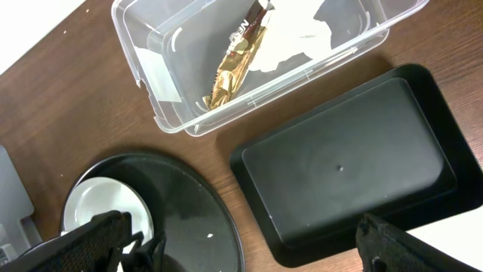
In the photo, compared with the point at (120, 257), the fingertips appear higher.
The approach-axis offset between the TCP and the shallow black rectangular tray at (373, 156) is 221 millimetres.
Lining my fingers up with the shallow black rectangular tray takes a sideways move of 182 millimetres right.
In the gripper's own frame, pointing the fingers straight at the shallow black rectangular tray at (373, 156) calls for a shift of 182 millimetres right and 93 millimetres down.
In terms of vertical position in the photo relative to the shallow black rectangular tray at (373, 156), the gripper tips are further down.
